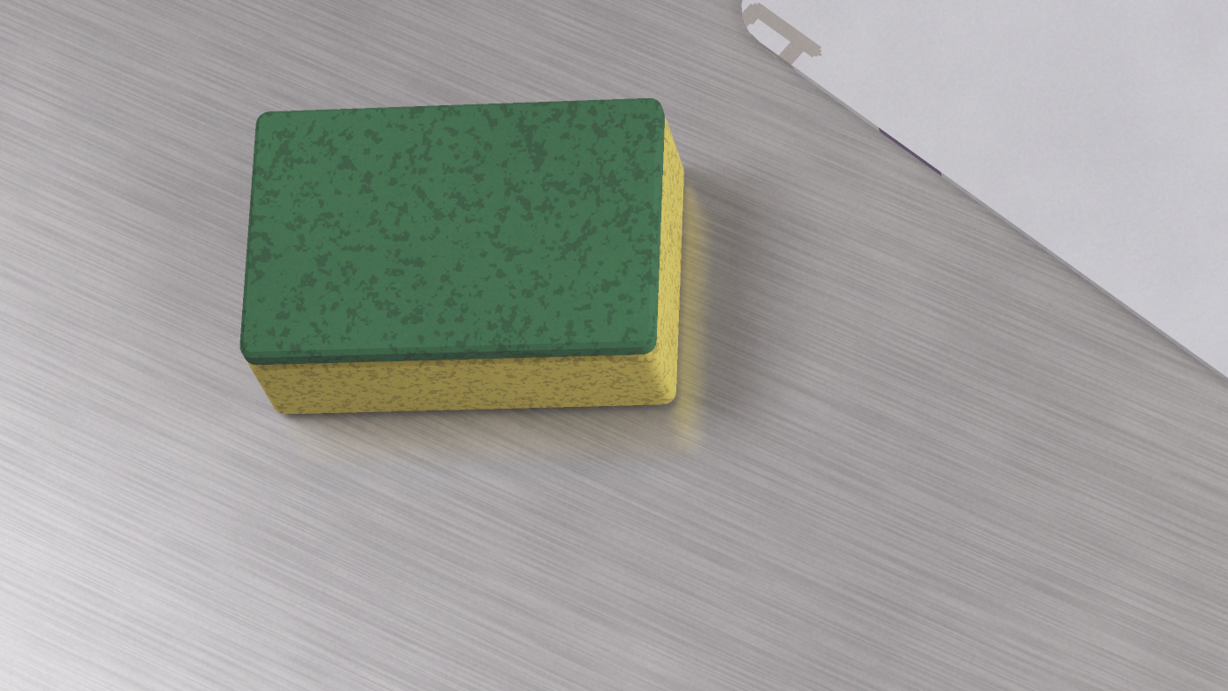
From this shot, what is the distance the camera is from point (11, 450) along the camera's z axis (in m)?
1.10

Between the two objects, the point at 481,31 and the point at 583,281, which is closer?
the point at 583,281

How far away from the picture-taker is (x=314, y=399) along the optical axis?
1.08 meters

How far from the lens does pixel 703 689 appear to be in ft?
3.44

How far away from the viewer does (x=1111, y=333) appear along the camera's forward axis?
1.07 meters

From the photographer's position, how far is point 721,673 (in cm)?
105.0

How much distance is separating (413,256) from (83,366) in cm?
8.9

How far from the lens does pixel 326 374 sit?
106.5cm

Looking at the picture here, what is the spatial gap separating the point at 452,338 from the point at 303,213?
0.05 m

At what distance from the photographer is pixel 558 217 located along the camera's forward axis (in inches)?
41.66

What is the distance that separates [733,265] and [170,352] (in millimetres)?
127

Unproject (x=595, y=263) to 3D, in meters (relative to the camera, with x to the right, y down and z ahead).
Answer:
(-0.004, -0.017, 1.053)

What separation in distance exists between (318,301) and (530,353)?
4.8 cm

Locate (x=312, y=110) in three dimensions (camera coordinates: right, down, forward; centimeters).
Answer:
(-6.6, -5.1, 107.8)

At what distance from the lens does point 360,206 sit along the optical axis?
106.7 centimetres
